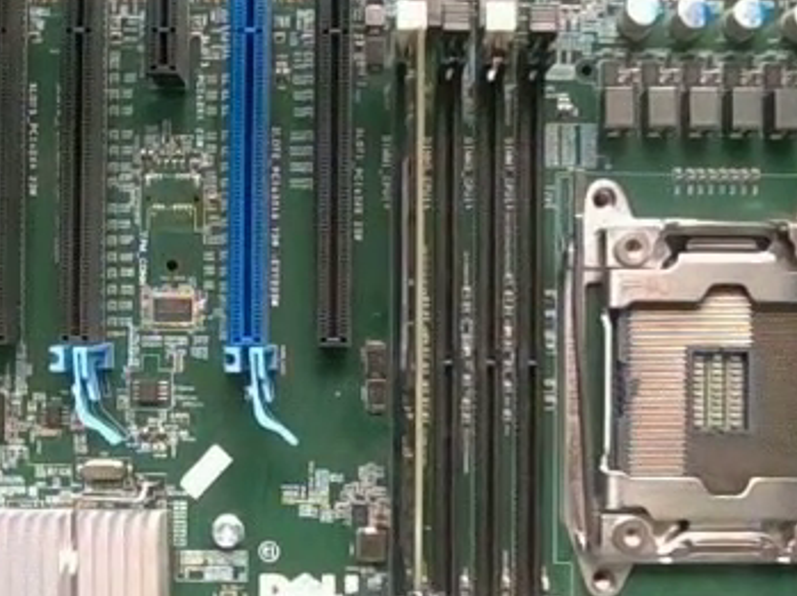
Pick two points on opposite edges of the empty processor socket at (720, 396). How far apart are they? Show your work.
Real span ≈ 8.4 cm
Endpoints: (720, 222), (720, 562)
Span in pixels = 562 − 222 = 340 px
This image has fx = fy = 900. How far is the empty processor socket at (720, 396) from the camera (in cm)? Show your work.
Depth = focal length × real span ÷ span in pixels = 900 × 8.4 ÷ 340 = 22.2 cm
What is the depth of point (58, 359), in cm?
21.2
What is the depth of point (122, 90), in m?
0.225
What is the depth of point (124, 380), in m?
0.224
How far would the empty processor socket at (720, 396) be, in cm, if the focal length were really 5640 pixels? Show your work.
Depth = focal length × real span ÷ span in pixels = 5640 × 8.4 ÷ 340 = 139.3 cm
